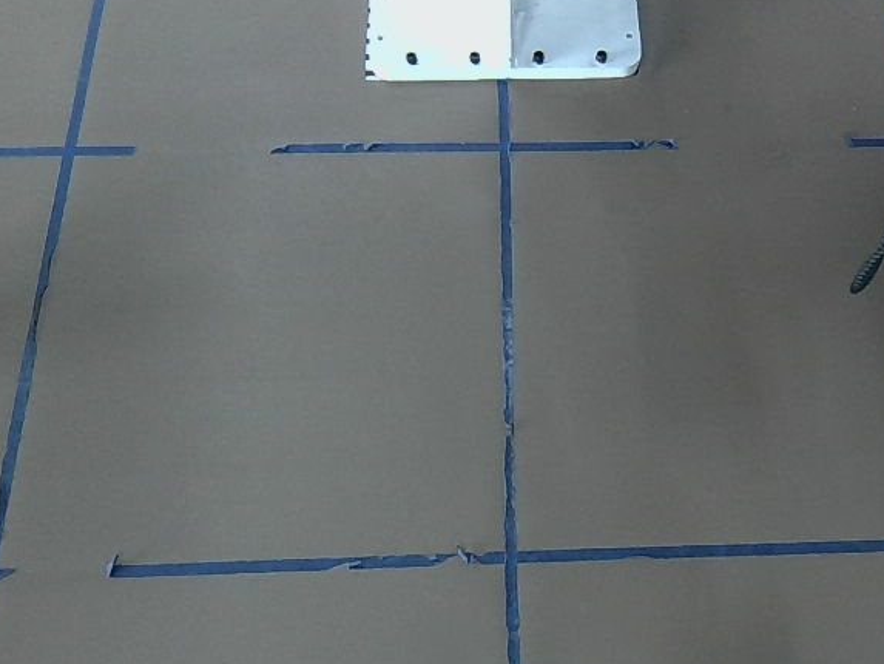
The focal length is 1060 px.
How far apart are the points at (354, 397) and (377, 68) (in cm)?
34.8
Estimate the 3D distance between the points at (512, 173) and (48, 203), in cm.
41.5
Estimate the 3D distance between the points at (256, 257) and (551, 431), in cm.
30.5
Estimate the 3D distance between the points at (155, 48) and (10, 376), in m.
0.359
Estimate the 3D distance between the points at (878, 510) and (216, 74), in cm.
73.0
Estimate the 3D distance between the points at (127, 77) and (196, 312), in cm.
27.5
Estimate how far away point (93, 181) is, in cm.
95.8
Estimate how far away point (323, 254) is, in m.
0.940
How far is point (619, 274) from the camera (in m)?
0.948
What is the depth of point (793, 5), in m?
1.084
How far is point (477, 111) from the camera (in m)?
1.010
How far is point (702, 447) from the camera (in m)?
0.882
